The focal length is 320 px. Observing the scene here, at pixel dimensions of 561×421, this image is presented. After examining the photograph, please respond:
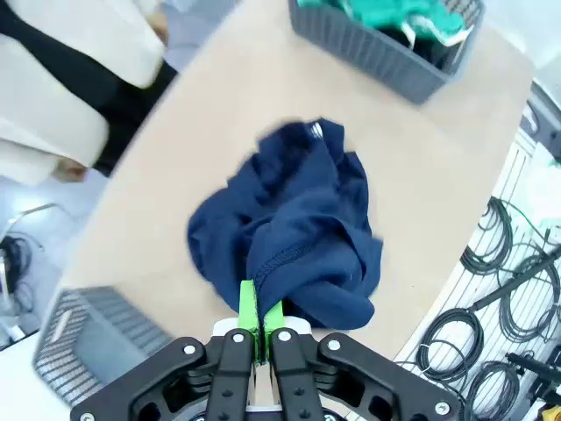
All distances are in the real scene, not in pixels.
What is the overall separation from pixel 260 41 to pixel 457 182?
0.434 m

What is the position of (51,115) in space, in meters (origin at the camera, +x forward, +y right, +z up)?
(0.462, -0.426, 0.181)

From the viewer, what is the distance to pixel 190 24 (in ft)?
4.810

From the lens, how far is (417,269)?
1.636 ft

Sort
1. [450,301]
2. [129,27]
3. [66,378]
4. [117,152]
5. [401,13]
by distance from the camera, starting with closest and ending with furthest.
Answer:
[401,13], [66,378], [129,27], [450,301], [117,152]

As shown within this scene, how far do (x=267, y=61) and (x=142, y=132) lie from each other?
0.845 ft

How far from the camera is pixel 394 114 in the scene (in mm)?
511

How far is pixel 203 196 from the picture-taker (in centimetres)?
51.7

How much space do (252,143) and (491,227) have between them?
1.841 feet

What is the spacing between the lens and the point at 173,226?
0.518 metres

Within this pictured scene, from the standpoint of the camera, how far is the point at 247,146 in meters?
0.517

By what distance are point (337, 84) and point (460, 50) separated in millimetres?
228

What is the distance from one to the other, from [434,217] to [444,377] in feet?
1.315

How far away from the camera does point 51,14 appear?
34.8cm

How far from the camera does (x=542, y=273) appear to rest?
0.617m

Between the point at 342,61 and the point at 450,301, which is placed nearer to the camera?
the point at 342,61

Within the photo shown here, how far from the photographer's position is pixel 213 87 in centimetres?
52.3

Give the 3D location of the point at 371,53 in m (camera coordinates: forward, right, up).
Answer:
(0.444, 0.142, 0.249)

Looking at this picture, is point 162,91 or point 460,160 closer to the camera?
point 460,160

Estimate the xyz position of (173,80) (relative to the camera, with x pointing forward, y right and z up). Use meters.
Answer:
(0.794, -0.294, 0.366)

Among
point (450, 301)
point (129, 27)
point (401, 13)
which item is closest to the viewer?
point (401, 13)

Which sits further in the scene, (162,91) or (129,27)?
(162,91)

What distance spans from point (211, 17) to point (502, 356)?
189.8cm
